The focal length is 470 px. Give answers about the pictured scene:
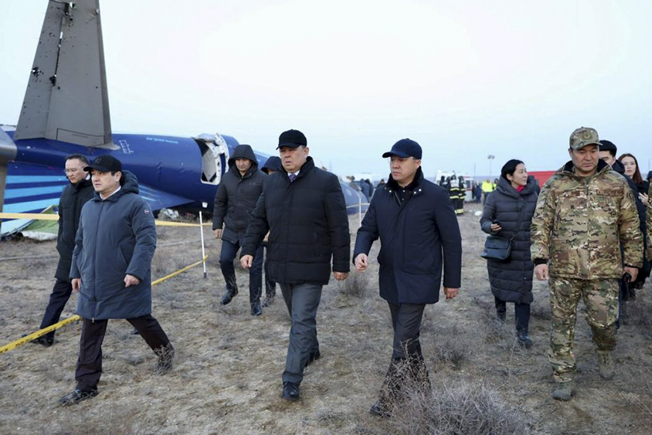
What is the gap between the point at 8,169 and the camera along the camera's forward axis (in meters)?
10.4

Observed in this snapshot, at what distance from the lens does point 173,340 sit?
552 cm

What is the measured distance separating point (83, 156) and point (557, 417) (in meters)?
5.04

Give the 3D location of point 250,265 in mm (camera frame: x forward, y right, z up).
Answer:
(4402, -702, -450)

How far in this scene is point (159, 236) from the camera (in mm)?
14711

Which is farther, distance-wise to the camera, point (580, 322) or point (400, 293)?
point (580, 322)

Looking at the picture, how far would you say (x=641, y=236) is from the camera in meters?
3.90

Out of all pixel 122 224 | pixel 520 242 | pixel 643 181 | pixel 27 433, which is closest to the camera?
pixel 27 433

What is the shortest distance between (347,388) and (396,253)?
1.36 m

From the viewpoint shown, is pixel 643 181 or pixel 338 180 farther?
pixel 643 181

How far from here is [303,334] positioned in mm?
3998

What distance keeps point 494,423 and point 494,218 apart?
117 inches

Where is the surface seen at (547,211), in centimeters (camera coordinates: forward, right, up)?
(412, 193, 6)

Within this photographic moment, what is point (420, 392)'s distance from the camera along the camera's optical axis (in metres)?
3.22

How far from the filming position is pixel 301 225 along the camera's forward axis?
13.3 feet

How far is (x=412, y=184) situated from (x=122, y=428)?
8.95ft

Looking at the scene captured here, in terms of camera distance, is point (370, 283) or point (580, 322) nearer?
point (580, 322)

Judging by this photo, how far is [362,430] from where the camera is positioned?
3344 millimetres

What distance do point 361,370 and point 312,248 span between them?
54.5 inches

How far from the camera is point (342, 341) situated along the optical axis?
546 centimetres

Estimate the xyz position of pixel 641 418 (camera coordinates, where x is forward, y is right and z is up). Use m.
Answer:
(3.44, 2.30, -1.47)

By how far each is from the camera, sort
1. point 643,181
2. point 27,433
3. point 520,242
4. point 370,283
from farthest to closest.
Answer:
point 370,283 → point 643,181 → point 520,242 → point 27,433

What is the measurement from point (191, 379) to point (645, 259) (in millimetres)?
4959
